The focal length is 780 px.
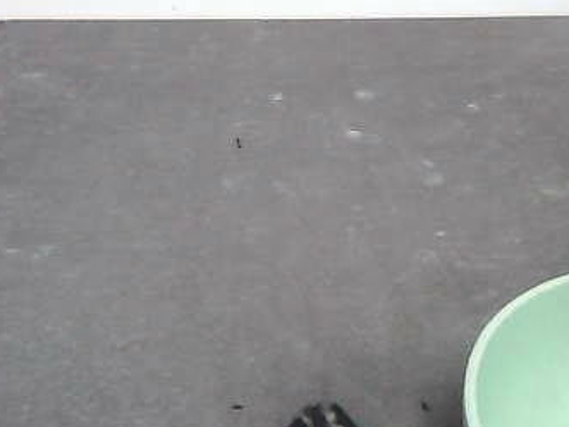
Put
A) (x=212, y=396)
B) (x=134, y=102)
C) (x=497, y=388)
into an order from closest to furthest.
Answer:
(x=497, y=388)
(x=212, y=396)
(x=134, y=102)

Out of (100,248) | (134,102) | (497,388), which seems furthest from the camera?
(134,102)

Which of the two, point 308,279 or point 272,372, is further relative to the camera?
point 308,279

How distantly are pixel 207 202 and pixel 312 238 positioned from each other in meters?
0.07

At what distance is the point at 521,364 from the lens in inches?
9.25

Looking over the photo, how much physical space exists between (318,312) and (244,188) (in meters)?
0.13

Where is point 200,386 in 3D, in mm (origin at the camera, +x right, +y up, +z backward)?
(-35, -71, -318)

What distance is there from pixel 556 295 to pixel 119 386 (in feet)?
0.58

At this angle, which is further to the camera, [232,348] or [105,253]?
[105,253]

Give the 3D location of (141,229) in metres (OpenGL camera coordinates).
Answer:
(-0.078, -0.009, -0.431)

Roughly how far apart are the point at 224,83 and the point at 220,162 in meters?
0.15

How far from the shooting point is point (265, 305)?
366 millimetres

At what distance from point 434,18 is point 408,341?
0.53m

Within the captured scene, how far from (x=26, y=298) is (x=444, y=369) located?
0.20 meters

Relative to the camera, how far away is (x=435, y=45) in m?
0.72

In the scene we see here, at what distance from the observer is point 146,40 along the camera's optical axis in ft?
2.42

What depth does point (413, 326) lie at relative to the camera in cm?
35.1

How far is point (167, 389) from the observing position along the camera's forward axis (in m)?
0.32

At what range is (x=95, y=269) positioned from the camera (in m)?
0.40

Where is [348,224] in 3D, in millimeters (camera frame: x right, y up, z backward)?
(35, -6, -434)

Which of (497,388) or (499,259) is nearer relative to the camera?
(497,388)

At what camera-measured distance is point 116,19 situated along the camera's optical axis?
0.80m

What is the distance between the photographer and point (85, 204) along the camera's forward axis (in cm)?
45.8
